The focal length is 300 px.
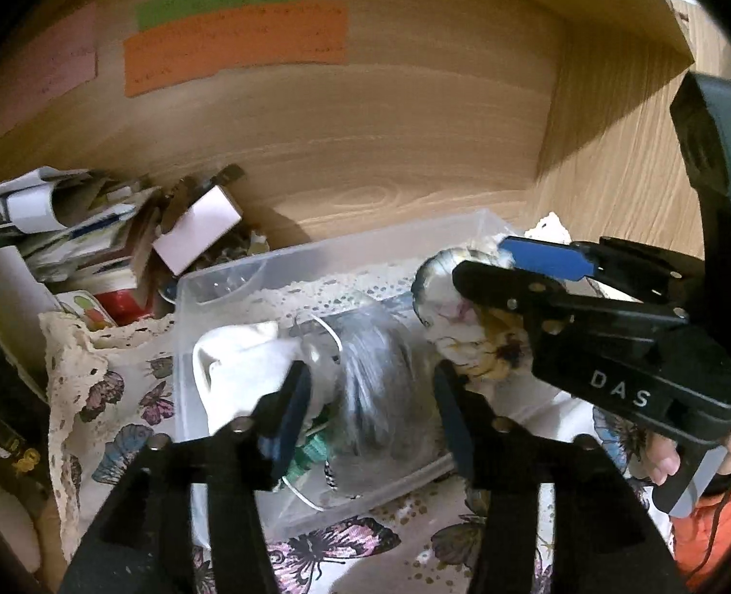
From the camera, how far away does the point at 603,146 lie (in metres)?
0.258

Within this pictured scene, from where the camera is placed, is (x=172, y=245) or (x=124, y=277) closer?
(x=124, y=277)

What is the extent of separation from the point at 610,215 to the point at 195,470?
46.6cm

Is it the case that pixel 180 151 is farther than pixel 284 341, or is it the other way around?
pixel 180 151

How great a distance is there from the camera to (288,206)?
0.954 feet

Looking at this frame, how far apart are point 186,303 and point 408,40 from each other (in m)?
0.303

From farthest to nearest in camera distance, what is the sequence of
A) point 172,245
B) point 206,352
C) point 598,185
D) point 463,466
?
point 598,185, point 172,245, point 206,352, point 463,466

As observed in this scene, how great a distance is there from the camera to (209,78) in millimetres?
175

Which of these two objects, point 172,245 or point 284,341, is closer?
point 284,341

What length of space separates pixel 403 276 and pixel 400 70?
21.1cm

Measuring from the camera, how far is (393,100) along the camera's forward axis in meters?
0.254

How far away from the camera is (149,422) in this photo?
15.0 cm

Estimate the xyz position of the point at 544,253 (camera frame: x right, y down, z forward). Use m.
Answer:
(0.099, -0.024, 0.141)

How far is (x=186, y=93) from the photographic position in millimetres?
174

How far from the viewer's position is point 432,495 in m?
0.131

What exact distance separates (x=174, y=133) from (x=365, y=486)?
303 mm

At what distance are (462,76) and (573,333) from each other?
32.1 centimetres

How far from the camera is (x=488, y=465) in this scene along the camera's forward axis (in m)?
0.061

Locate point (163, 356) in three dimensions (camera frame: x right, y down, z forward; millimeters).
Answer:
(-158, 47, 190)

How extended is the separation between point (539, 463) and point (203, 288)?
20.2 cm

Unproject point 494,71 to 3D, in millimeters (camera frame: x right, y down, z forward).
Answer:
(155, -273, 257)

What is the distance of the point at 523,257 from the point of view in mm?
152

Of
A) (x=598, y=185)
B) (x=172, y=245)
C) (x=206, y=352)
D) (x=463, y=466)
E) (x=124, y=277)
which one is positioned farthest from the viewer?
(x=598, y=185)
